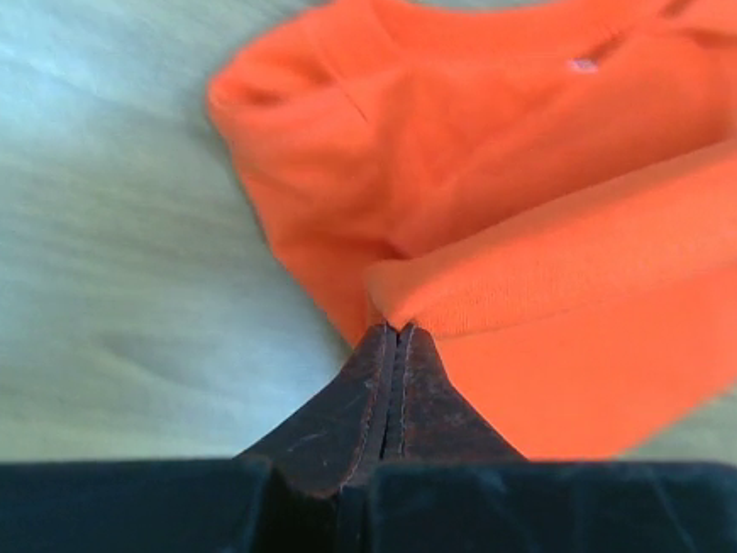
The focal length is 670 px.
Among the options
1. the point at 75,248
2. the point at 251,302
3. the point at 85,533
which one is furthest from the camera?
the point at 251,302

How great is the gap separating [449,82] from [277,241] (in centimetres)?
8.8

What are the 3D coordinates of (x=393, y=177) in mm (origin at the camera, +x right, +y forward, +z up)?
(10, 246, 37)

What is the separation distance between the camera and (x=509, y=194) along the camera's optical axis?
268 mm

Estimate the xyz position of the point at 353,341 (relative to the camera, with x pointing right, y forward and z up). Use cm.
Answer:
(-0.5, 25.8, -2.5)

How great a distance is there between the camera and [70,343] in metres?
0.231

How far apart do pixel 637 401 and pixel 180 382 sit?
21.3 centimetres

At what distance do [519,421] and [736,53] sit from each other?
19.7 centimetres

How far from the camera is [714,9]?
0.276 metres

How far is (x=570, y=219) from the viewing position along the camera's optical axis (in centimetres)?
15.5

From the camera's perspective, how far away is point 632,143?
285 millimetres

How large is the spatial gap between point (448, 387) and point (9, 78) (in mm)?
180

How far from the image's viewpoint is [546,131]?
0.268m

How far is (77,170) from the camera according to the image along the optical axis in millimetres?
221

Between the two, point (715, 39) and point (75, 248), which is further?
point (715, 39)

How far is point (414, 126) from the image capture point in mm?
247

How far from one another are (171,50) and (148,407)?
0.407 feet

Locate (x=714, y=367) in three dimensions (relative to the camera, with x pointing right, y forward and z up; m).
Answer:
(0.176, 0.324, -0.046)

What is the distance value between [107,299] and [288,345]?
0.066 m

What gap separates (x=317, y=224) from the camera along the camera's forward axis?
0.242 metres

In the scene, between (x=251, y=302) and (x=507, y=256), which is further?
(x=251, y=302)

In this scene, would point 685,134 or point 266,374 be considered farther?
point 685,134

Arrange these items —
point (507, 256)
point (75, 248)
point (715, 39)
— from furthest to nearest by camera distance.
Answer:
point (715, 39) > point (75, 248) > point (507, 256)
